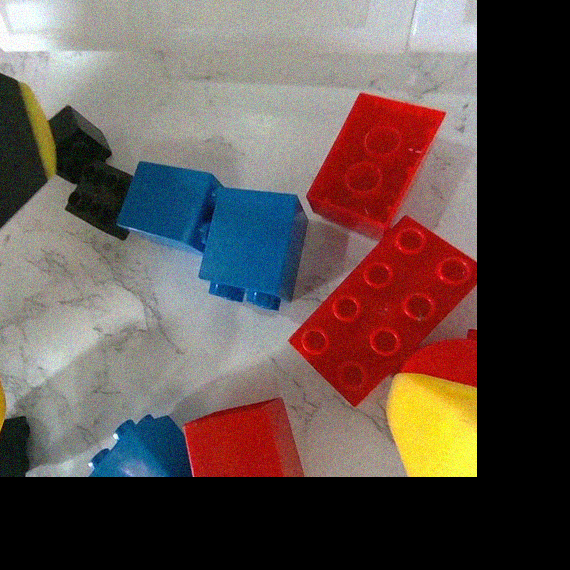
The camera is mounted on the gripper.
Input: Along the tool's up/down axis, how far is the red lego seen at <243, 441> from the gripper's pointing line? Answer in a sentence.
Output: Moving 45 mm down aligns it.
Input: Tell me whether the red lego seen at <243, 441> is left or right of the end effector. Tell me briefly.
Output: Right, as far as I can tell.
